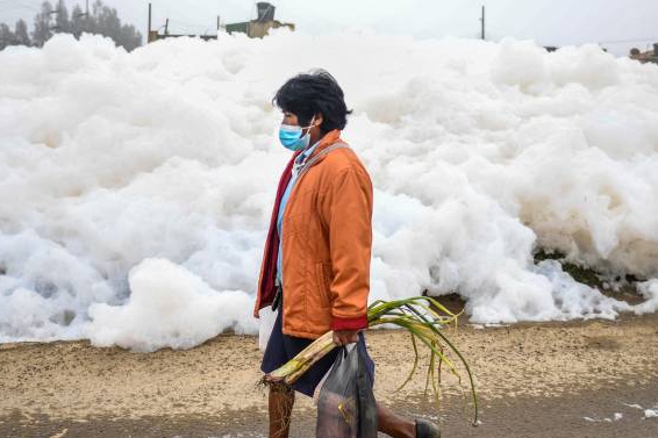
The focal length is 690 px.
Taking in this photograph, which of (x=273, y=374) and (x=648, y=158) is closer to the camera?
(x=273, y=374)

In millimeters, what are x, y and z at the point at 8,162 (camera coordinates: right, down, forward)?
(-3199, -577, 7011)

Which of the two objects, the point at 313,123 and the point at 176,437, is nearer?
the point at 313,123

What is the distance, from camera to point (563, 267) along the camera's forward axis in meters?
6.62

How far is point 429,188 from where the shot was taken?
707cm

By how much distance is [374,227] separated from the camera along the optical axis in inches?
258

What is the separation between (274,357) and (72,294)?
3.19m

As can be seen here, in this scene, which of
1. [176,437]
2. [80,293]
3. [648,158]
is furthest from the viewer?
[648,158]

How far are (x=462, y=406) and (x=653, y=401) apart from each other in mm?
1165

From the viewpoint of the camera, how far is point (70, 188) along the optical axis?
6.85 metres

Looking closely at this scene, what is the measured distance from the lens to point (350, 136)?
8.34 meters

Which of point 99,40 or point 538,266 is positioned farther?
point 99,40

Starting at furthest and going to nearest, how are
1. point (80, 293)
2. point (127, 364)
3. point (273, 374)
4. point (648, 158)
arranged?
point (648, 158)
point (80, 293)
point (127, 364)
point (273, 374)

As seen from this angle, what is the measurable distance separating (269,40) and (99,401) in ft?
26.0

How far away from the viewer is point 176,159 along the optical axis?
7345 mm

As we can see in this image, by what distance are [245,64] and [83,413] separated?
24.2ft

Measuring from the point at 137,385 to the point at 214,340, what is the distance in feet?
2.76

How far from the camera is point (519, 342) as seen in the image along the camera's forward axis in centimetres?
515

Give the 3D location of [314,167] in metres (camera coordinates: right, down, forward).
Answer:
(-0.06, -0.22, 2.90)

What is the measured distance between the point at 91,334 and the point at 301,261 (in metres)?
2.83

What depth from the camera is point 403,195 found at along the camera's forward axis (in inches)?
279

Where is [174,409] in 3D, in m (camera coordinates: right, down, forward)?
(-0.86, 1.06, 3.98)

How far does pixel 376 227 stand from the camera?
6.57m
